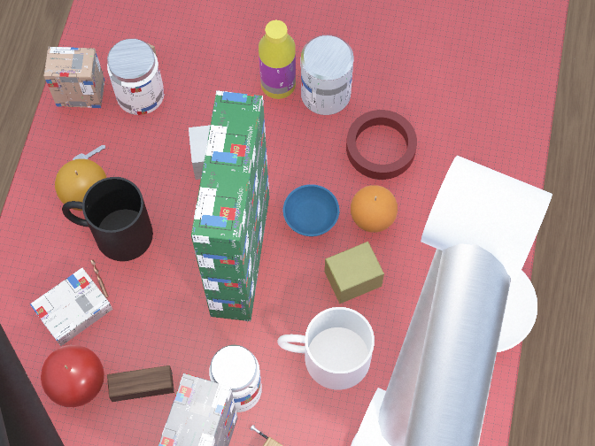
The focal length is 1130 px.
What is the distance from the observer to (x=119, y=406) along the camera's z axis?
1.50 meters

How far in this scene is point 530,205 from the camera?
930 millimetres

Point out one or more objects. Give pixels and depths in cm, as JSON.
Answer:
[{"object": "mug", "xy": [114, 213], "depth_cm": 160.0}, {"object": "box", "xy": [74, 77], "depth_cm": 158.9}, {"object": "bowl", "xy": [311, 210], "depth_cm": 160.1}, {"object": "block", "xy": [140, 383], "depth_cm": 147.9}]

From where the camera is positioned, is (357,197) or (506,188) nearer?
(506,188)

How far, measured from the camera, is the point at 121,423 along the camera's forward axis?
4.881ft

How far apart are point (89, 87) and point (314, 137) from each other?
331mm

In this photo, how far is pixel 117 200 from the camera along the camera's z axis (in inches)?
61.89

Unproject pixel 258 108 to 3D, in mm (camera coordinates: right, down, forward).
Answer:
(-47, -135, 1334)

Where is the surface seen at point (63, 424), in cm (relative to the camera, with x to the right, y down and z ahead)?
(-30.8, 26.5, 148.7)

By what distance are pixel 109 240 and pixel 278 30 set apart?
0.37 m

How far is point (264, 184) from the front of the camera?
150.3 centimetres

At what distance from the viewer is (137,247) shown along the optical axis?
1.55m

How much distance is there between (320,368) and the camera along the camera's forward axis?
1.43 metres

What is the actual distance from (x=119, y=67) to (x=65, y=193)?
0.19 m

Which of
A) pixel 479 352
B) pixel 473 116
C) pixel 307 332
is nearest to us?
pixel 479 352

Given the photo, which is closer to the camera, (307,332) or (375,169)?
(307,332)

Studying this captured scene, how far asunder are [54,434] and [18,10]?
169.0 cm

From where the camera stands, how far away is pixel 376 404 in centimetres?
128.7
